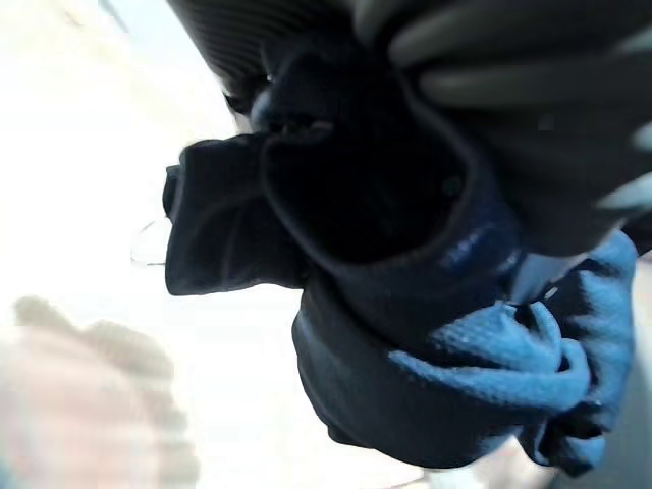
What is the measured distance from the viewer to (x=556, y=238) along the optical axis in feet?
0.200

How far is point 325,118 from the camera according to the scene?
63mm

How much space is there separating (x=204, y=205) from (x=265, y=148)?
1.7cm

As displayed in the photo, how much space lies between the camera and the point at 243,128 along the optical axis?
0.080 metres

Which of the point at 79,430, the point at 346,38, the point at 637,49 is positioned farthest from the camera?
the point at 79,430

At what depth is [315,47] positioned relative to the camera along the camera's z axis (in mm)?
62

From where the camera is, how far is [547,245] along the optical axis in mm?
62

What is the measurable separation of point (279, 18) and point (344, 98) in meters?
0.019

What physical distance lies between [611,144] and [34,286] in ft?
0.797

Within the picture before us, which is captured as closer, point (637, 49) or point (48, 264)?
point (637, 49)

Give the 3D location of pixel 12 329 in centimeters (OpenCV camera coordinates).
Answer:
(-15.8, 3.3, 15.7)

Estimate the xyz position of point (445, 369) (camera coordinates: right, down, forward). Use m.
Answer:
(0.022, 0.020, 0.061)

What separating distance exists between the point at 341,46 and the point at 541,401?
0.259 ft

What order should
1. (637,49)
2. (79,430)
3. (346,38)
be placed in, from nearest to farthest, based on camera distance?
(637,49) → (346,38) → (79,430)

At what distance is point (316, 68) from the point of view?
0.204 feet

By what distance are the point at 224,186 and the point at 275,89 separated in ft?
0.072

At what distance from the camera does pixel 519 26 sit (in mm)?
44

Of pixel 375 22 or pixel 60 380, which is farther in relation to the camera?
pixel 60 380

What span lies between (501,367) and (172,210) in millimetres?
74

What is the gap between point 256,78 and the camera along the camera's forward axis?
73mm

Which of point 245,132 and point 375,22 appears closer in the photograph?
point 375,22

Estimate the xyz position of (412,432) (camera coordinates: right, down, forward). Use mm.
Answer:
(16, 35, 66)

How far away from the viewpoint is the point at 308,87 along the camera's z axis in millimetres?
62
